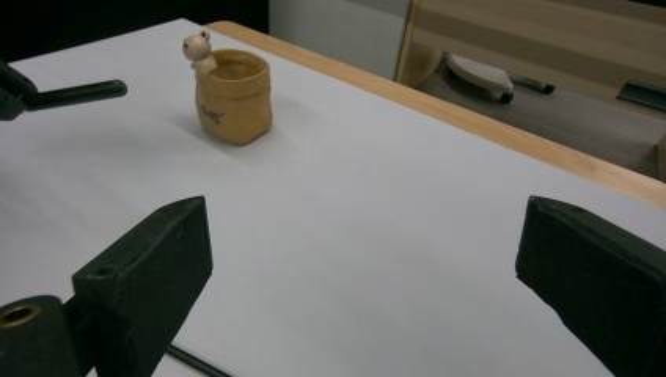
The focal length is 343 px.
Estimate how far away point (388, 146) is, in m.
0.396
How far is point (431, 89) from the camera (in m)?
1.854
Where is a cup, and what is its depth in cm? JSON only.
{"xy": [234, 94], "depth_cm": 33.1}
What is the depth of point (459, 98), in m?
1.812
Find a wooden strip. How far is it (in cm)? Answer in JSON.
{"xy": [473, 118], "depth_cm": 49.5}
